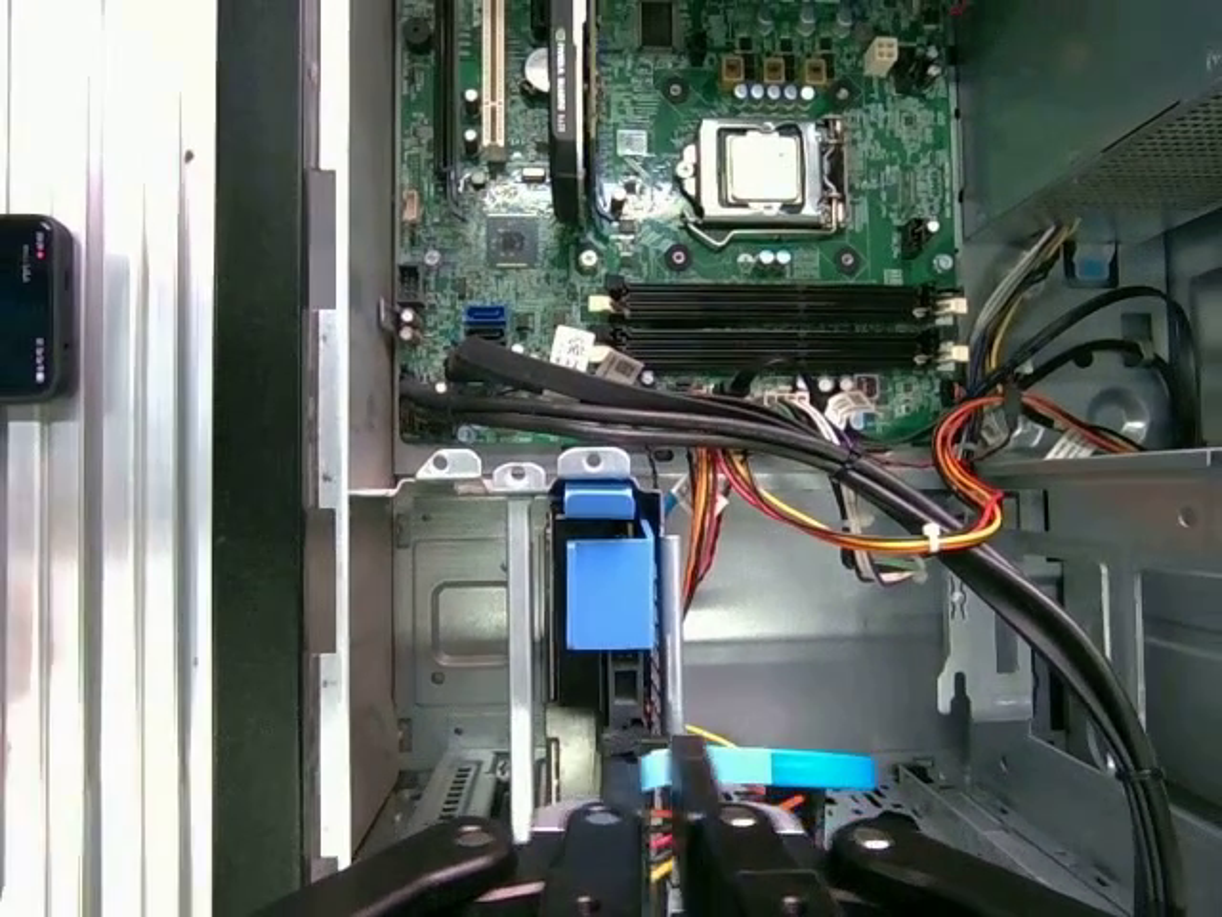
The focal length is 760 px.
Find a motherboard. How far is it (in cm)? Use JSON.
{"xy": [659, 191], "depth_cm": 32.6}
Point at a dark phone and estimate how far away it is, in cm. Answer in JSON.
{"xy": [35, 243], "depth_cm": 31.2}
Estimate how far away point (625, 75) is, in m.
0.327
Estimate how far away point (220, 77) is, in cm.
16.1
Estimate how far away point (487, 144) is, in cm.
30.7
